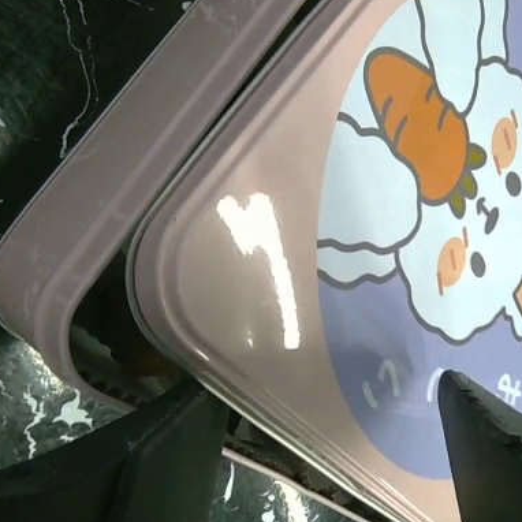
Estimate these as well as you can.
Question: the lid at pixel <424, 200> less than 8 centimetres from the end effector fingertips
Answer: Yes

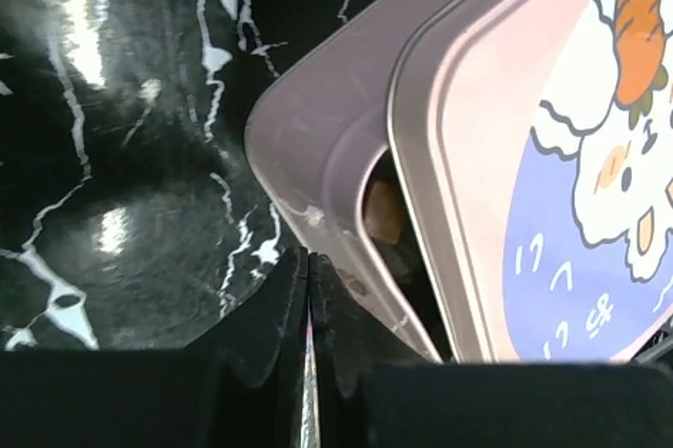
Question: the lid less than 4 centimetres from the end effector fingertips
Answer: No

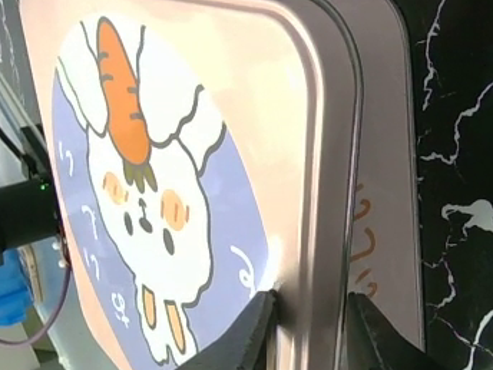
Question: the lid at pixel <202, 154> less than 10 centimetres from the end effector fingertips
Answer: Yes

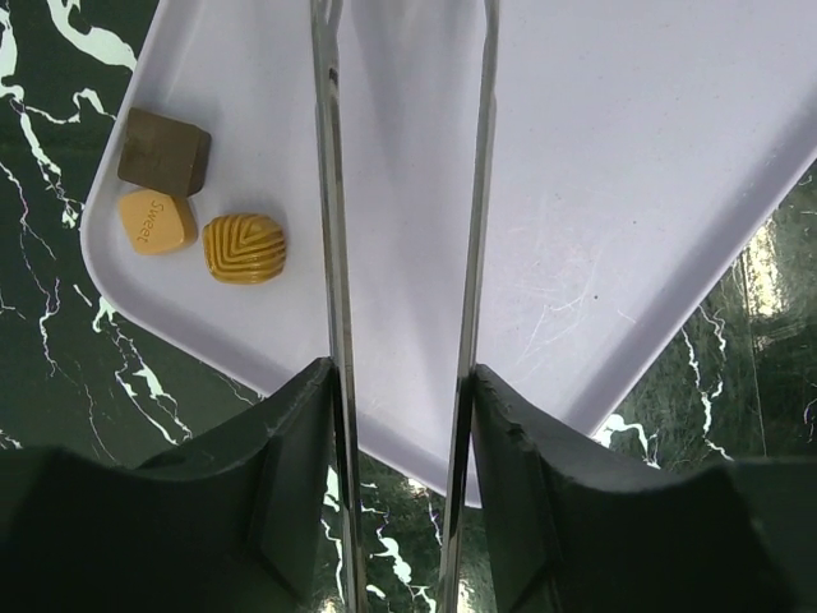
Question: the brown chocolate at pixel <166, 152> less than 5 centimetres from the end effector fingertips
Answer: No

